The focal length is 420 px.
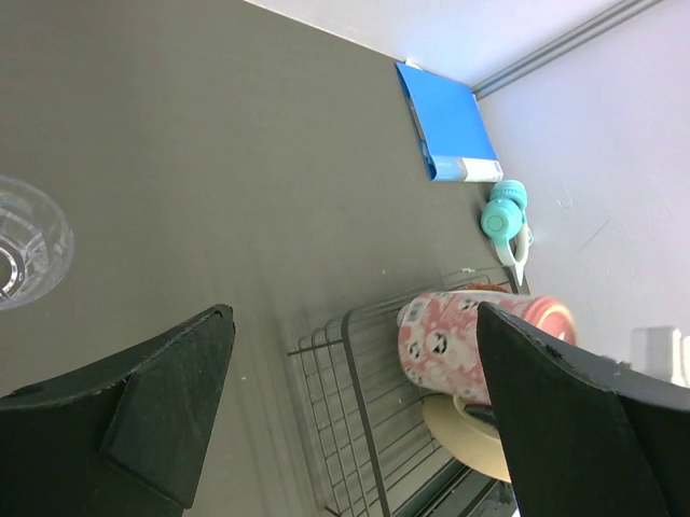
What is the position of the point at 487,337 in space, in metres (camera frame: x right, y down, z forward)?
(0.044, 0.025, 0.136)

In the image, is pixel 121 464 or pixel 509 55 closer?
pixel 121 464

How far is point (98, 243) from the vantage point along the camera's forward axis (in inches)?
14.39

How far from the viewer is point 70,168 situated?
14.34 inches

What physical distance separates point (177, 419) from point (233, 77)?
1.653 ft

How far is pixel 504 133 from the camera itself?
1.042m

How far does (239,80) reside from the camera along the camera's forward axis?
0.525m

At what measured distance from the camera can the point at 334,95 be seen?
0.654 meters

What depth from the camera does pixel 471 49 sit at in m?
0.867

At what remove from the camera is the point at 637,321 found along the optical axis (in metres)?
0.900

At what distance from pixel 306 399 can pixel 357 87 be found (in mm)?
504

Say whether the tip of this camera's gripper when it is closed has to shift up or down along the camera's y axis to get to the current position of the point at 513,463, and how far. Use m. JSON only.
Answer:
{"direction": "down", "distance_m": 0.036}

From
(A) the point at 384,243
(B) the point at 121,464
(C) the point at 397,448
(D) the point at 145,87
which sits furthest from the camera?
(A) the point at 384,243

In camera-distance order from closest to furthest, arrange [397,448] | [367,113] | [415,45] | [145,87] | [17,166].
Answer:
[17,166] < [145,87] < [397,448] < [367,113] < [415,45]

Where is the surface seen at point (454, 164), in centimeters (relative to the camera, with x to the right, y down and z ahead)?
(21.0, -19.2, 85.1)

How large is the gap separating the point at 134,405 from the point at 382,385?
20.27 inches

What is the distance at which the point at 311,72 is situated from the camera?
62.7 cm

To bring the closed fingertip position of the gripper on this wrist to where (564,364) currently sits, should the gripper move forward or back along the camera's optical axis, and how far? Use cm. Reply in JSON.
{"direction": "back", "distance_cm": 6.0}

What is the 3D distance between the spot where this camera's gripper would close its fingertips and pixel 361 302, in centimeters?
43.5

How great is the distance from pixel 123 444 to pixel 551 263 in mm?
1062

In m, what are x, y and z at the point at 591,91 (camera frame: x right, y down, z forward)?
(0.524, -0.366, 0.906)

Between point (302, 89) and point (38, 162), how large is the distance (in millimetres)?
358

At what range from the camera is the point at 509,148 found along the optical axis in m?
1.036

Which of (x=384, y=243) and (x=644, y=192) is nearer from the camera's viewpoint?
(x=384, y=243)

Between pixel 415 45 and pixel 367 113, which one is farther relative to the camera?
pixel 415 45

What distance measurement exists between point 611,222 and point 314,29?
73.3 centimetres

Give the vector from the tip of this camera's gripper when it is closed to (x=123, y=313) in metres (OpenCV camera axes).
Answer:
(-0.200, 0.029, 0.217)
